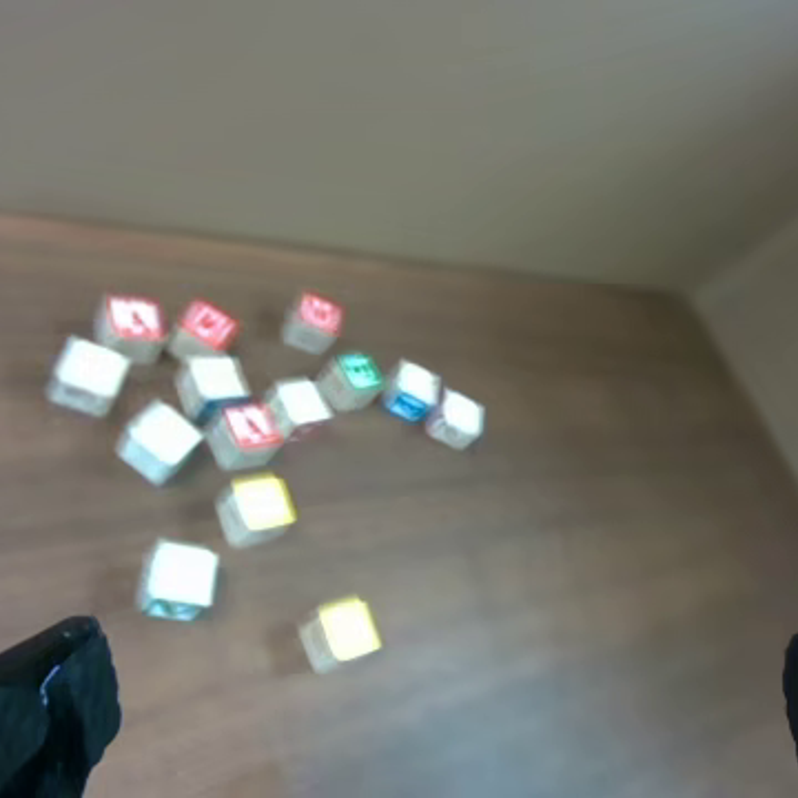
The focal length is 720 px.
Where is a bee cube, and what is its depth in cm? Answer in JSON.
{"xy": [340, 639], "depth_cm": 41.2}
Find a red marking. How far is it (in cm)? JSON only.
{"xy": [207, 322], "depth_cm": 47.2}
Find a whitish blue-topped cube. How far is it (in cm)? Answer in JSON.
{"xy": [413, 386], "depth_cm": 55.6}
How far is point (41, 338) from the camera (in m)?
0.434
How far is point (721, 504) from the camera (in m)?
0.777
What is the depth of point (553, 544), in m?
0.597
